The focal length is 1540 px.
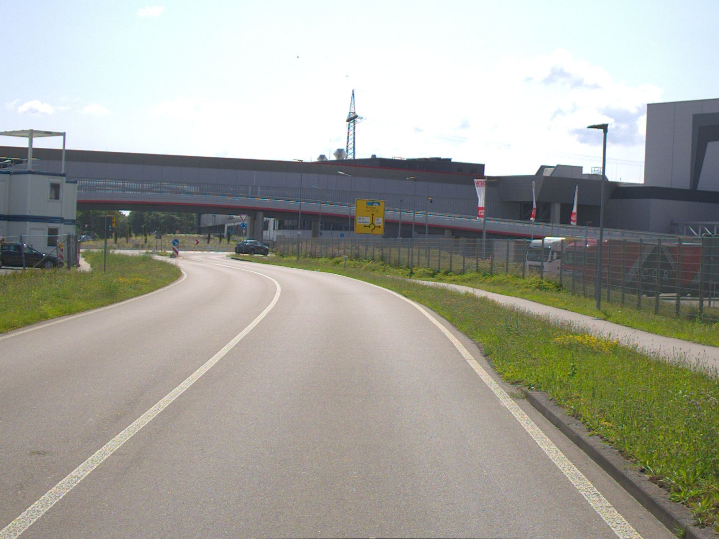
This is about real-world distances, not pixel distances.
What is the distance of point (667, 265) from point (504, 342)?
59.9 feet

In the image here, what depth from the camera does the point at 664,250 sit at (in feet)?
136

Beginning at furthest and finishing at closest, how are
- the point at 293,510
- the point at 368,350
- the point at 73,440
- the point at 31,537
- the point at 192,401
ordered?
the point at 368,350 > the point at 192,401 > the point at 73,440 > the point at 293,510 > the point at 31,537

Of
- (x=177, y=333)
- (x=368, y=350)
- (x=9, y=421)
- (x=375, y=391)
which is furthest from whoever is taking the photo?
(x=177, y=333)

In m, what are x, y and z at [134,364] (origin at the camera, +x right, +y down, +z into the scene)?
(-2.75, 1.15, 18.84)

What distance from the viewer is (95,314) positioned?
30.3 m

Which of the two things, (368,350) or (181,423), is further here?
(368,350)

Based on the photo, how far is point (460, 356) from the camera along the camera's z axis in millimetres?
21113

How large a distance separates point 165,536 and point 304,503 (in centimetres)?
118

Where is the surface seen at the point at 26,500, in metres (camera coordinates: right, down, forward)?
(-1.94, 1.33, 8.97)

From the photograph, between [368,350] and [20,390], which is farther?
[368,350]

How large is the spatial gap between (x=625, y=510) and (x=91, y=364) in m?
10.7

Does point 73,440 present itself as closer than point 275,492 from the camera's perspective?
No

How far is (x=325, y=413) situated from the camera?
14.0 meters

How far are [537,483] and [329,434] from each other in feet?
9.40

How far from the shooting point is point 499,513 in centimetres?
884

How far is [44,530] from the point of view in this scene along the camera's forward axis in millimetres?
8127

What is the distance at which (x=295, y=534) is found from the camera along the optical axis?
808 centimetres

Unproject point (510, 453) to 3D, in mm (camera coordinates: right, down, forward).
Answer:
(1120, 1358, 11413)

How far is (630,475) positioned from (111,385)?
7865 mm

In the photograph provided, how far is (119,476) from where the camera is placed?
1001 centimetres

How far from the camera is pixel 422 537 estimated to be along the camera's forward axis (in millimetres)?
8131

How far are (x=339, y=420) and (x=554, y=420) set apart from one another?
1910 millimetres
